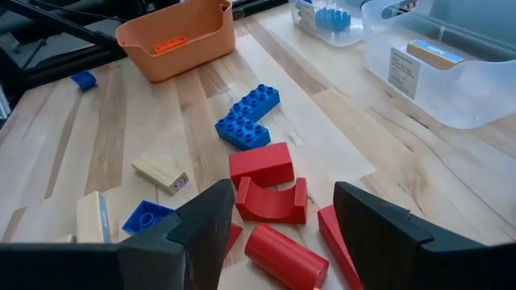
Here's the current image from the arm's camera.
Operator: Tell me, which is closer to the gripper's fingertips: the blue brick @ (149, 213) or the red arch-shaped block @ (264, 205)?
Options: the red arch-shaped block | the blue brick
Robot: the red arch-shaped block
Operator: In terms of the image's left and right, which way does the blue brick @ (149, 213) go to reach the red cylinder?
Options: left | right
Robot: right
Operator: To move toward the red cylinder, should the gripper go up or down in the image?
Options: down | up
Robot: down
